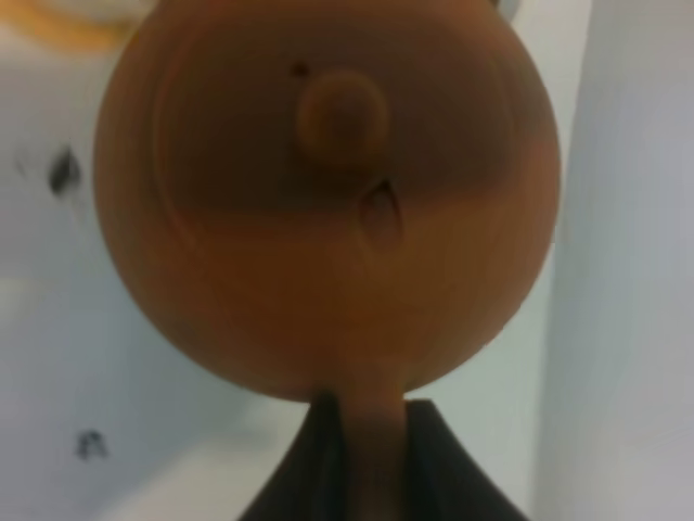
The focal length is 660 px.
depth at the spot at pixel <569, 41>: 414 mm
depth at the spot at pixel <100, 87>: 184 mm
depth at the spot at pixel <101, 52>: 178 mm
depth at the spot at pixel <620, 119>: 426 mm
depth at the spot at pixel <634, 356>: 452 mm
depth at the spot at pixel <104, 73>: 186 mm
